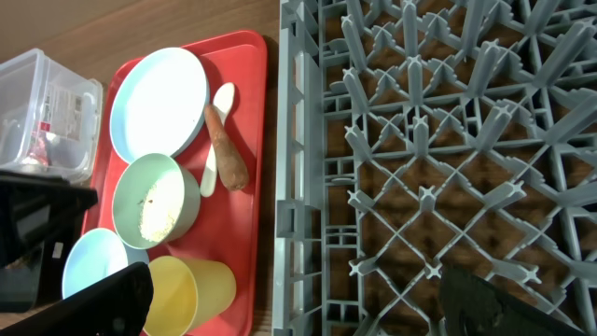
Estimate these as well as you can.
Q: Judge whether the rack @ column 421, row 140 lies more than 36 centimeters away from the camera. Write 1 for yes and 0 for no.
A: 0
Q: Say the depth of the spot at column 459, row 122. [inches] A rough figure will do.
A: 11 inches.
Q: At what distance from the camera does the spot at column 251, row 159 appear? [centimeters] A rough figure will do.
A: 38 centimeters.
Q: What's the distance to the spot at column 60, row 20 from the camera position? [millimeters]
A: 638 millimeters.
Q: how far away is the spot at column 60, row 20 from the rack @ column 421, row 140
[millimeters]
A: 771 millimeters.
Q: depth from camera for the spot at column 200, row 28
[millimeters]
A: 470 millimeters.
